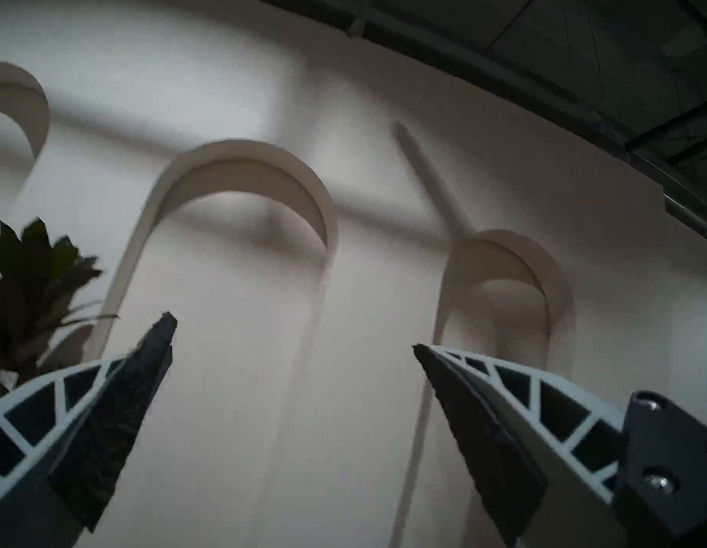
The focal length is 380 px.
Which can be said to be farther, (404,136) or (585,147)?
(585,147)

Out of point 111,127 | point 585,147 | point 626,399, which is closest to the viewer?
point 111,127

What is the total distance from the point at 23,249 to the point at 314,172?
1124 mm

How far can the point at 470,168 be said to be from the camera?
1.892 m

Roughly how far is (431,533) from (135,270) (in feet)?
5.732

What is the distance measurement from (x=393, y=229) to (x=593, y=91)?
148.50 inches

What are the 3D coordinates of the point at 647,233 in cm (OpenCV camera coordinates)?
(183.8, -22.8, 224.6)

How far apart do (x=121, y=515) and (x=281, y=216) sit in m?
1.419

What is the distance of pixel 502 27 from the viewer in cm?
343.8

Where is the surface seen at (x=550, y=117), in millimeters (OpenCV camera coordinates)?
(1204, -927, 2206)

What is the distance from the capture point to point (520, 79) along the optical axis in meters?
2.148

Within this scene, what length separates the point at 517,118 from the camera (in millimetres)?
2076

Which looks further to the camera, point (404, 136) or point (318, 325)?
point (404, 136)

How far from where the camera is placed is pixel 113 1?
146.1 cm

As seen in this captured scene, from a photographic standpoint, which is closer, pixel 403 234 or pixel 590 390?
pixel 403 234

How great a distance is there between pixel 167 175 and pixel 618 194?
251.6 centimetres

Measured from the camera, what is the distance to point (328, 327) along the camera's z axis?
149.9 cm

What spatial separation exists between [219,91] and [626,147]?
219.9 cm

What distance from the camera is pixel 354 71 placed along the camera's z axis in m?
1.794

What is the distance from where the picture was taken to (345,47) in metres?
1.810

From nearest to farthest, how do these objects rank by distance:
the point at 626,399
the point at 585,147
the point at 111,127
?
the point at 111,127
the point at 626,399
the point at 585,147

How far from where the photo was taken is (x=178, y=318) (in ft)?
4.928

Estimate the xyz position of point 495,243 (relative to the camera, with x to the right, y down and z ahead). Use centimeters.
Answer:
(76.4, -15.9, 206.3)
